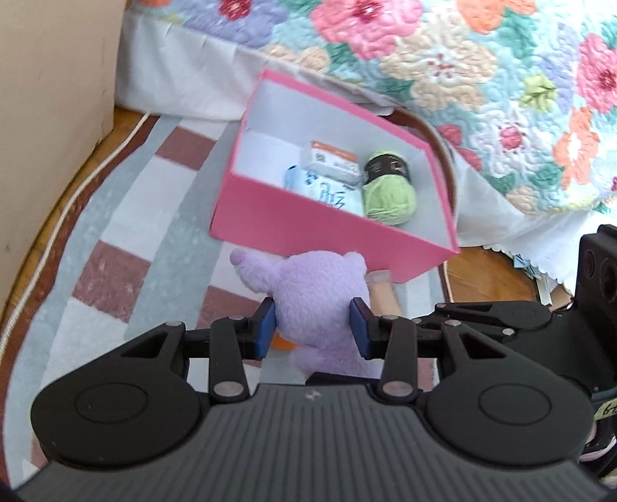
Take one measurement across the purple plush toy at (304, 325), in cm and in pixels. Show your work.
Physical size ≈ 6.5 cm
Edge pixels: (303, 372), (306, 253)
Size in pixels = sqrt((306 - 303)^2 + (372 - 253)^2) = 119 px
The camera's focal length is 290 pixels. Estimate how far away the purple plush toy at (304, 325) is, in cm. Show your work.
Depth = focal length * physical size / size in pixels = 290 * 6.5 / 119 = 15.8 cm
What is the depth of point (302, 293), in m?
0.143
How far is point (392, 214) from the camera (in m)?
0.392
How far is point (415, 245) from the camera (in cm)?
30.7
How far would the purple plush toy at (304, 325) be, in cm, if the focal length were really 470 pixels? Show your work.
Depth = focal length * physical size / size in pixels = 470 * 6.5 / 119 = 25.7 cm
